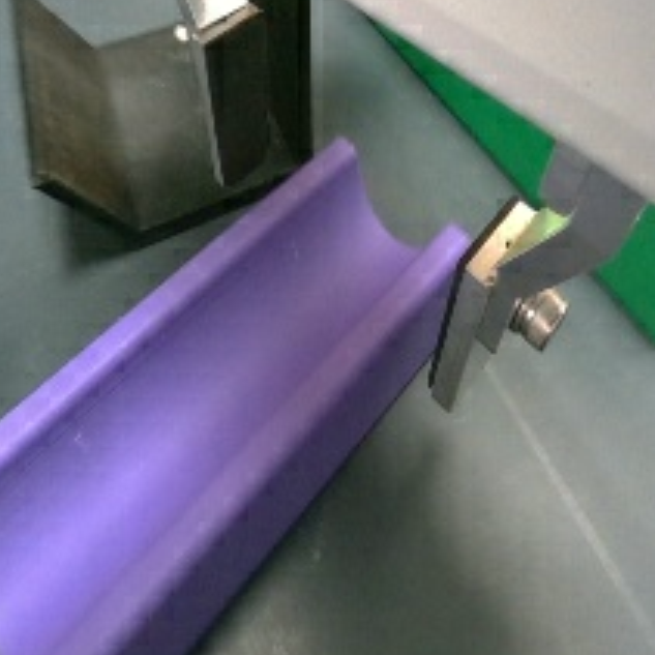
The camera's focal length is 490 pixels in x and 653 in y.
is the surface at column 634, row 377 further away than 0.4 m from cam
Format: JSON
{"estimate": false}

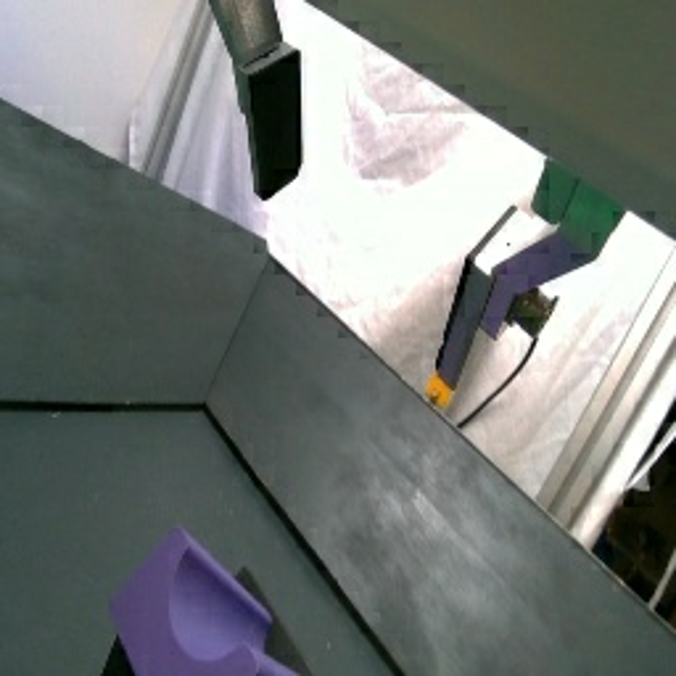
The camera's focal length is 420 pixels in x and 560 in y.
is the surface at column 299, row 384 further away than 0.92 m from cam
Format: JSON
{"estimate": false}

